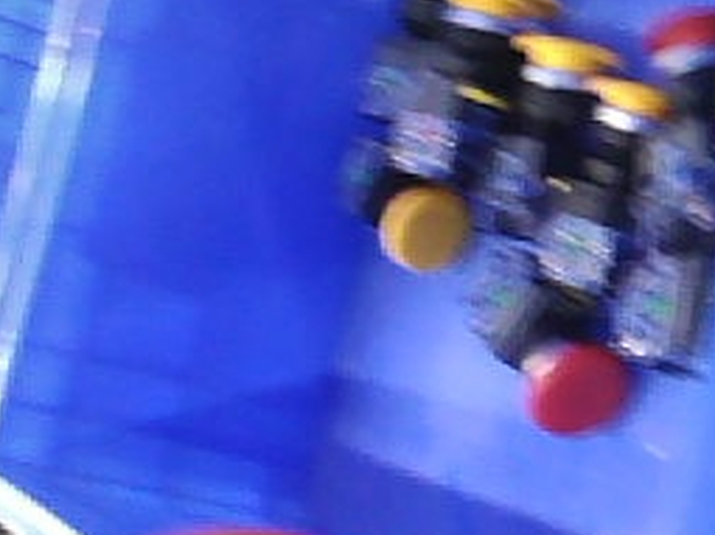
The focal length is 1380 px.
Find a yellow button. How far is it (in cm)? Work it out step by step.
Position in the image: (424, 228)
Edge pixels: (424, 186), (424, 270)
Span in the image = 270 - 186 = 84 px
Real span ≈ 3.7 cm
Depth = focal length × real span / span in the image = 1380 × 3.7 / 84 = 60.8 cm
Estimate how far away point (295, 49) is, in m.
0.64
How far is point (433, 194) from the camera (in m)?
0.58
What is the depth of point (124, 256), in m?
0.61
